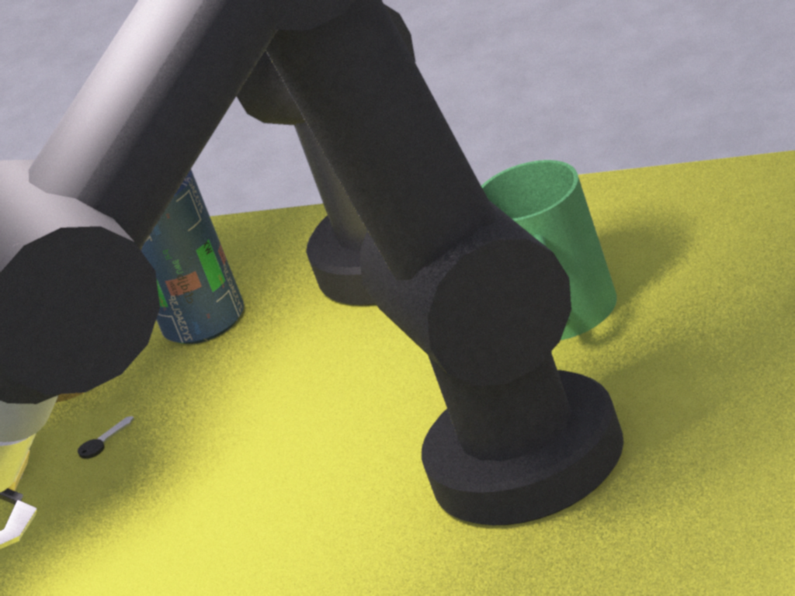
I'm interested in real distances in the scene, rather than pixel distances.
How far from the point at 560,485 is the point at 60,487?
415mm

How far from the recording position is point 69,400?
2.382 metres

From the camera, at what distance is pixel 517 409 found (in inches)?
80.92

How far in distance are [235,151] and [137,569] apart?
1.913 metres

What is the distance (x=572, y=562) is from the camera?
201.9 centimetres

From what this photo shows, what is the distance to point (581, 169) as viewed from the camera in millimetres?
3731

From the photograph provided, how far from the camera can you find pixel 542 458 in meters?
2.064

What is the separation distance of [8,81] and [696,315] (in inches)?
93.03

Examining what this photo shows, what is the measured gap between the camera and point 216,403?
7.593 ft

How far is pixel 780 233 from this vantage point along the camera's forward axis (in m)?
2.272

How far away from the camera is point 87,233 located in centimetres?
173.1

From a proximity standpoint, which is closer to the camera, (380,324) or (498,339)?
(498,339)

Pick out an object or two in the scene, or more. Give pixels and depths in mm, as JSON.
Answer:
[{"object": "key", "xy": [98, 443], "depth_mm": 2311}]

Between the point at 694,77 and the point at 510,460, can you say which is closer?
the point at 510,460

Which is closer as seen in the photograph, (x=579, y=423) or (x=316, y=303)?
(x=579, y=423)

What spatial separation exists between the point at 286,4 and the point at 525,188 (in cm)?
44.3

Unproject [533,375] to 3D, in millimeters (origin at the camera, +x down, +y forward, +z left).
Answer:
(50, 2053, -88)

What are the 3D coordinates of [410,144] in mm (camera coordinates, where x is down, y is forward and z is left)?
(-94, 1949, -8)
